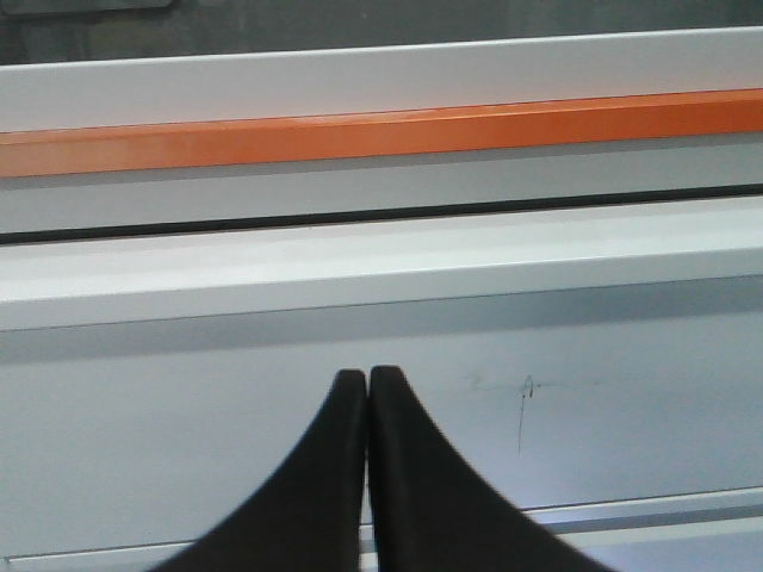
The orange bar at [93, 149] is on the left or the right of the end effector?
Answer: Left.
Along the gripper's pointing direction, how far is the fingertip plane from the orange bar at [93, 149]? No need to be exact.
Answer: 23 cm.
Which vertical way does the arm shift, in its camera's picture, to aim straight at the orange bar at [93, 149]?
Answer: Up.
